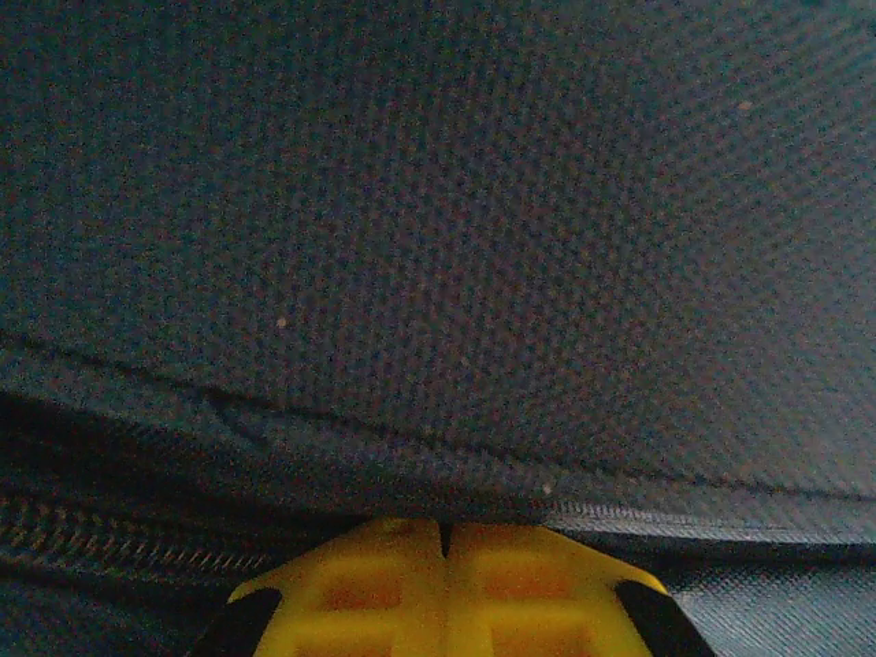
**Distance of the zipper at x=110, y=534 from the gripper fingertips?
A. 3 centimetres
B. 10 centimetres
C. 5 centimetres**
C

